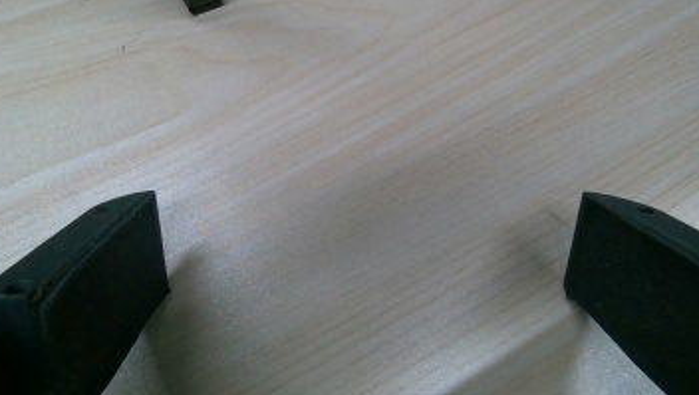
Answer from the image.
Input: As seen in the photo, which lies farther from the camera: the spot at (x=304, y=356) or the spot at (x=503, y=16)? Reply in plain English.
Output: The spot at (x=503, y=16), it's more distant.
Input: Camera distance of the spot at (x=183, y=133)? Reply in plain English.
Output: Roughly 11.5 centimetres from the viewpoint.
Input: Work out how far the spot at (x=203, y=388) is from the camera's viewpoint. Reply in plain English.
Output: It's roughly 9.0 centimetres from the lens.
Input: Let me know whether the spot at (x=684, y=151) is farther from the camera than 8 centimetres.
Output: yes
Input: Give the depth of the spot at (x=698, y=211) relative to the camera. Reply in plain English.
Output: Its depth is about 11.2 centimetres.
